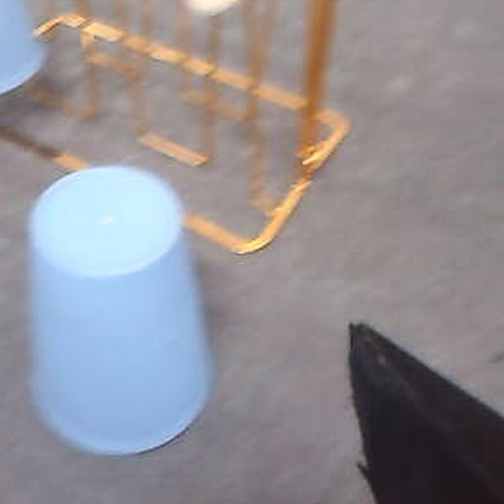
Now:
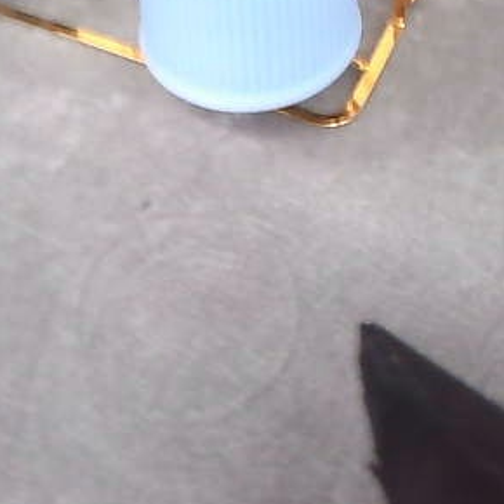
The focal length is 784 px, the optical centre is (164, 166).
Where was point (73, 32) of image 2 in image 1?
[58, 155]
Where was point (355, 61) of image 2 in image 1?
[267, 209]
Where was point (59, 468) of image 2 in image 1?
[14, 476]
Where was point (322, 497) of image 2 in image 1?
out of view
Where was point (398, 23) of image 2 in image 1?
[302, 186]
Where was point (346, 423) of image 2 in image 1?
[234, 462]
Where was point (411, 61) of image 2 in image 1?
[308, 214]
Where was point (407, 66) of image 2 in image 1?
[305, 217]
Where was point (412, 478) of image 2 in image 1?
on the gripper
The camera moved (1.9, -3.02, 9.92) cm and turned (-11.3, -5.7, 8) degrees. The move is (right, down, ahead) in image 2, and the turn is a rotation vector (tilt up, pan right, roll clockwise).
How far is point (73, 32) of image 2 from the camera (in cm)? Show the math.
In image 1: (58, 155)
Lens distortion: small
Without the rotation = (58, 155) rotated by (11.3, 5.7, -8) degrees = (124, 9)
Parallax in x = 124 − 73 = 51 px
Pixels from centre = 124 − 164 = -40 px
Depth = (focal length × move right − pixels from centre × move ahead) ÷ parallax = (784 × 1.9 − (-40) × 9.92) ÷ 51 = (1489.6 − (-396.8)) ÷ 51 = 1886.4 ÷ 51 = 37.0 cm
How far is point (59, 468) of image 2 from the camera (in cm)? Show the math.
In image 1: (14, 476)
Lens distortion: small
Without the rotation = (14, 476) rotated by (11.3, 5.7, -8) degrees = (131, 317)
Parallax in y = 317 − 468 = -151 px
Pixels from centre = 317 − 166 = 151 px
Depth = (focal length × move down − pixels from centre × move ahead) ÷ parallax = (784 × (-3.02) − 151 × 9.92) ÷ (-151) = (-2367.68 − 1497.92) ÷ (-151) = -3865.6 ÷ (-151) = 25.6 cm
